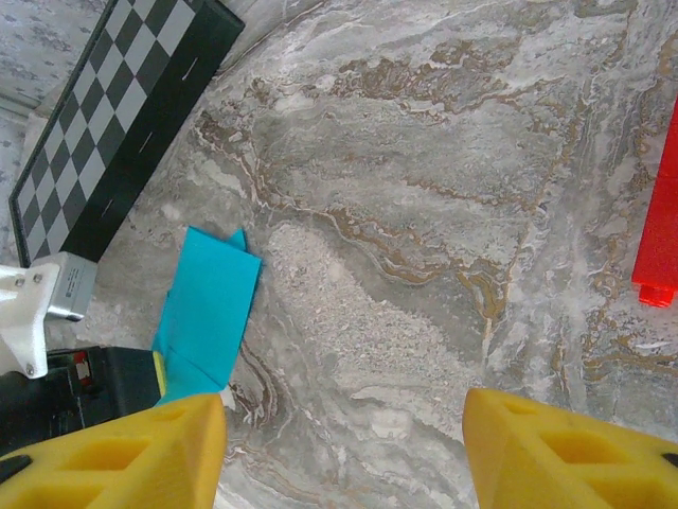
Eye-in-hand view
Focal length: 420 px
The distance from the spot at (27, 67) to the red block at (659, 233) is 31 in.
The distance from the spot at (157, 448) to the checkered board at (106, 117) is 16 in.
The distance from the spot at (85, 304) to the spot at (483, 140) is 10 in.
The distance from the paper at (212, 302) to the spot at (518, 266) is 9 in.
